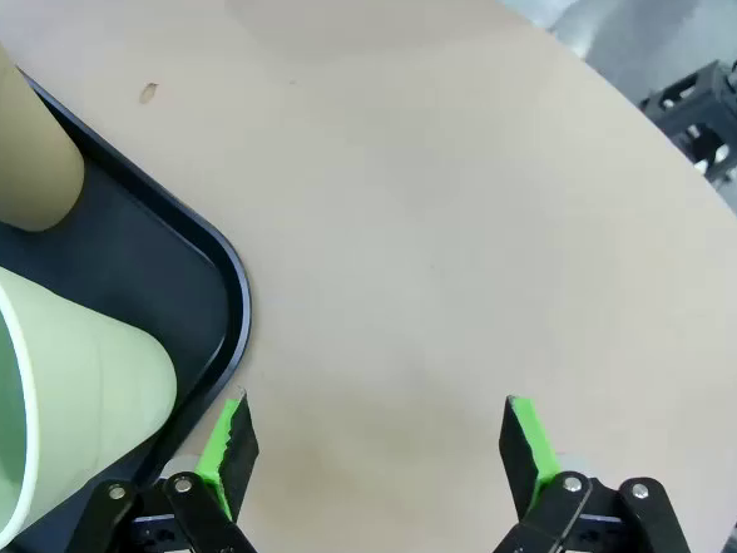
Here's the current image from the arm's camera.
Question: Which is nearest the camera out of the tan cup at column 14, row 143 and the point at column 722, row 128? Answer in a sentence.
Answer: From the camera's viewpoint, the closer of the tan cup at column 14, row 143 and the point at column 722, row 128 is the tan cup at column 14, row 143.

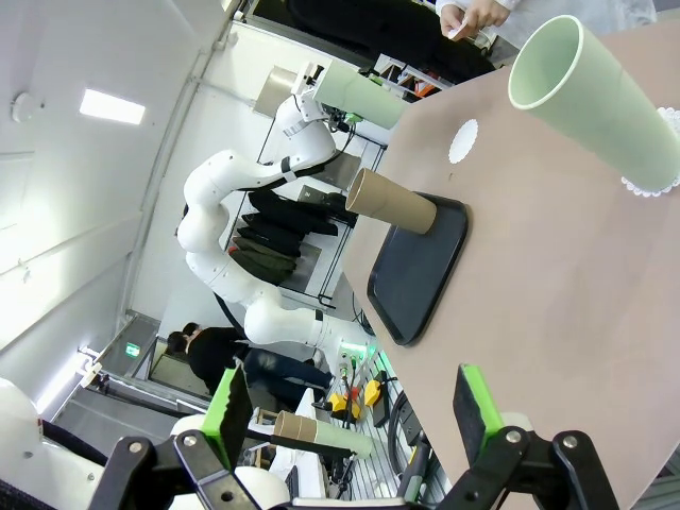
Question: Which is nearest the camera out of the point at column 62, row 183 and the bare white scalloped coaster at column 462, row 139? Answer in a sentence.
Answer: From the camera's viewpoint, the closer of the point at column 62, row 183 and the bare white scalloped coaster at column 462, row 139 is the bare white scalloped coaster at column 462, row 139.

